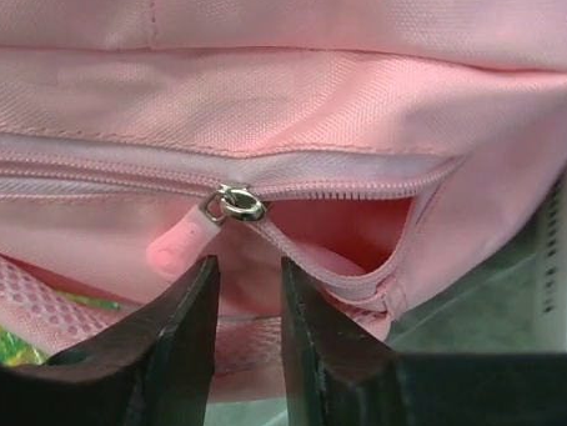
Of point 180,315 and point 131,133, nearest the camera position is point 180,315.
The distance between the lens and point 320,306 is 104 mm.
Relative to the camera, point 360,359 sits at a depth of 76 mm.
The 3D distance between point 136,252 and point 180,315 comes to 64 mm.
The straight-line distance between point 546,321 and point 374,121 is 127 mm.
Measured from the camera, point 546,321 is 200 mm away.
